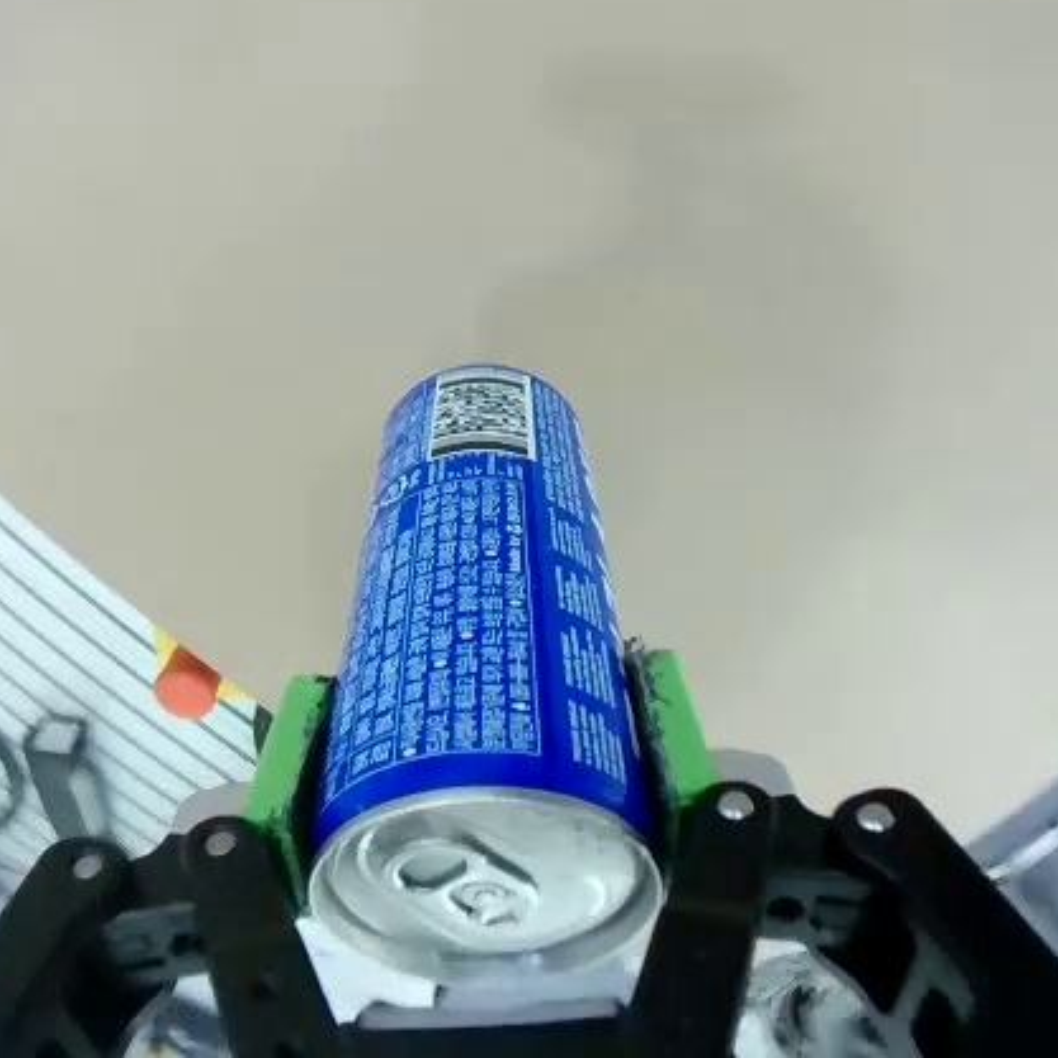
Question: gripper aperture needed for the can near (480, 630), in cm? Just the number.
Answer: 4

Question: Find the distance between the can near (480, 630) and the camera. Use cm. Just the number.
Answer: 13

